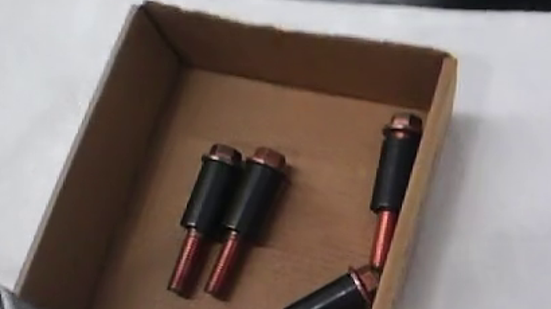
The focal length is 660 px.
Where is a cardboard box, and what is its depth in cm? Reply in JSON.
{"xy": [192, 81], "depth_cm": 36.0}
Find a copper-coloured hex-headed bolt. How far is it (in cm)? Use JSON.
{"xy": [339, 302], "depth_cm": 29.8}
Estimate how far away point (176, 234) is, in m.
0.339
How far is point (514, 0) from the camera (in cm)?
35.8
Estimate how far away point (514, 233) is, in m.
0.315
